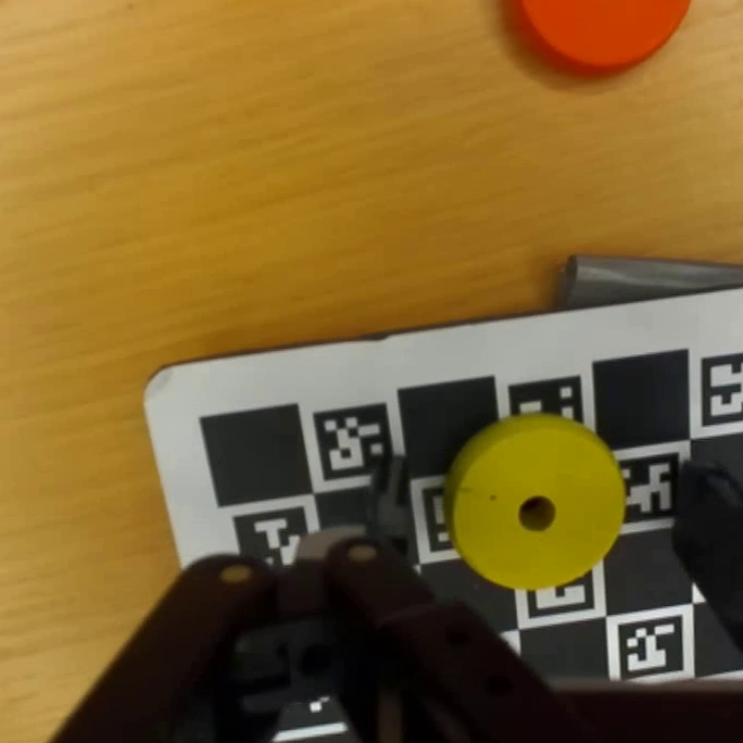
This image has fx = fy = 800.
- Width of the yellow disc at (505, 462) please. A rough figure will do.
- 4 centimeters
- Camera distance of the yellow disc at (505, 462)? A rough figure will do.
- 16 centimeters
